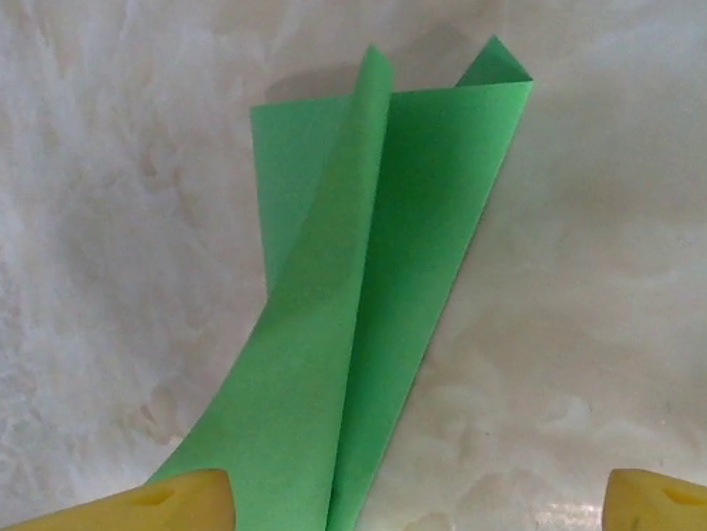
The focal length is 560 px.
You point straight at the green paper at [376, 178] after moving 0.01 metres left and 0.04 metres up.
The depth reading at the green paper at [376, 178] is 0.12 metres.
